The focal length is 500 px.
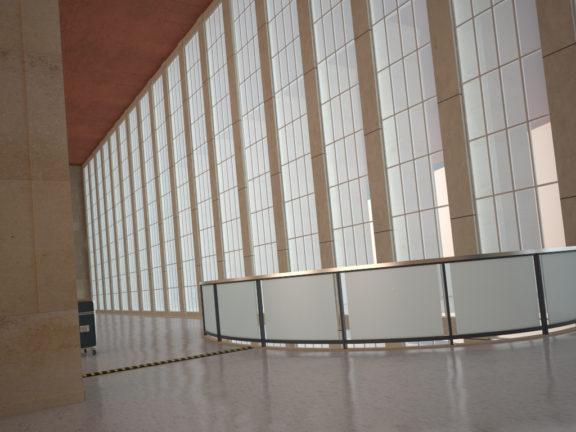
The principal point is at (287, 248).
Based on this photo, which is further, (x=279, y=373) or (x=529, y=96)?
(x=529, y=96)

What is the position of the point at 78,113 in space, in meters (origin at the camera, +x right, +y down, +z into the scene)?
(-17.98, -11.61, 42.72)

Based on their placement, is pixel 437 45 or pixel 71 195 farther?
pixel 71 195

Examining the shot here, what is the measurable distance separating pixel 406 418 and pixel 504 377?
7.36 feet

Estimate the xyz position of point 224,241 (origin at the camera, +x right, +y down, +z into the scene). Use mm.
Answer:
(-3555, -396, 27960)

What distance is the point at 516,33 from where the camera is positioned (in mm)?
12839

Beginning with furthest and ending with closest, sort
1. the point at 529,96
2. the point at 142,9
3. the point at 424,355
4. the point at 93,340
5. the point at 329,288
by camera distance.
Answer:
the point at 142,9 → the point at 93,340 → the point at 529,96 → the point at 329,288 → the point at 424,355

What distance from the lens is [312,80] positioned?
20122 millimetres

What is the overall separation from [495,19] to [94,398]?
43.7 ft

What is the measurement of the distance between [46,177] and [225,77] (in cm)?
2079

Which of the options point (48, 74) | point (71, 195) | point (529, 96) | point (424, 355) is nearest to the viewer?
point (48, 74)

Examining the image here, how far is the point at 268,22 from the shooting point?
23.0 m

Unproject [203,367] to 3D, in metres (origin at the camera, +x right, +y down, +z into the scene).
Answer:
(-1.69, 2.40, 10.02)

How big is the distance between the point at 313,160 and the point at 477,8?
8369 millimetres

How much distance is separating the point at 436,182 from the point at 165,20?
21500 millimetres

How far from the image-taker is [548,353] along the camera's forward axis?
828 cm

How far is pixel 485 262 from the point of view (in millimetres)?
9987

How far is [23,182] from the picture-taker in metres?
7.72

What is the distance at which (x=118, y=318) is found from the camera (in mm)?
33589

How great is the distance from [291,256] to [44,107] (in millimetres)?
15079

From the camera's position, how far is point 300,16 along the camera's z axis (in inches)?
813

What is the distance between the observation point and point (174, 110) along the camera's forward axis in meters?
33.6

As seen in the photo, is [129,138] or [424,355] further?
[129,138]
